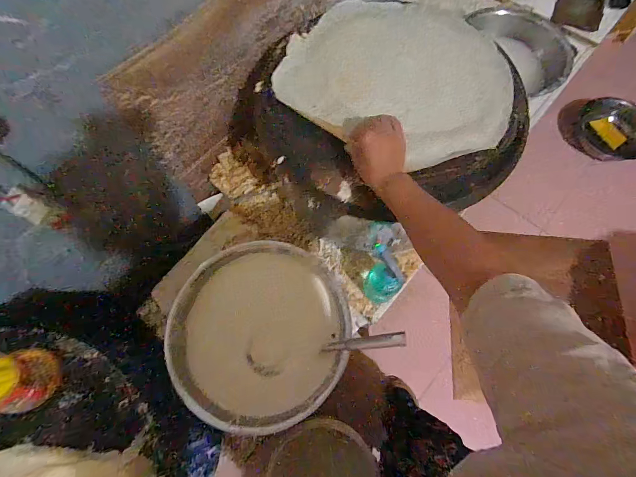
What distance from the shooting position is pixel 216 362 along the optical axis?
28.49 inches

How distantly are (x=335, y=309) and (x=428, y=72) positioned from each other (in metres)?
0.555

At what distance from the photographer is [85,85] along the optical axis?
570mm

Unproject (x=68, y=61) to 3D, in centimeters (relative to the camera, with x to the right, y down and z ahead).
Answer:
(-40.6, -28.7, 53.0)

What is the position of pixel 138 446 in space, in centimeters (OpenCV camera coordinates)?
(-30.4, 35.2, 55.1)

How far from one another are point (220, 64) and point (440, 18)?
50.7cm

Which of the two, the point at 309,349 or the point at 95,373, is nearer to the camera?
the point at 95,373

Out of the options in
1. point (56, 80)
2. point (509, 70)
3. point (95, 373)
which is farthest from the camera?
point (509, 70)

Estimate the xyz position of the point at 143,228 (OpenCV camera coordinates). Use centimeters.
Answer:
(-44.5, -2.5, 83.1)

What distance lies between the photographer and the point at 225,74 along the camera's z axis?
2.565 ft

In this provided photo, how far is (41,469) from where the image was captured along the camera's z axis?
1.699ft

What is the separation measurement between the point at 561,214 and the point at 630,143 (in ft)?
1.351

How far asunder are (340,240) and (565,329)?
619 millimetres

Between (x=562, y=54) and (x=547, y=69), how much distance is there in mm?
45

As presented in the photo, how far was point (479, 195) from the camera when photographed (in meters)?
0.595

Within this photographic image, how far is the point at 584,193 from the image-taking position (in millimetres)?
1538

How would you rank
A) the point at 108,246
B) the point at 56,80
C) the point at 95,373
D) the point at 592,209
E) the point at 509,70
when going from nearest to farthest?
the point at 56,80, the point at 95,373, the point at 509,70, the point at 108,246, the point at 592,209

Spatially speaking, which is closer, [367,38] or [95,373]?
[95,373]

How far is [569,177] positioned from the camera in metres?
1.590

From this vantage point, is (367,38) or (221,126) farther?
(221,126)

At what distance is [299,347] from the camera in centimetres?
75.9

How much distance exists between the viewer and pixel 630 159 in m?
1.332

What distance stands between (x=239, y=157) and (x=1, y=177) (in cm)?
50.8
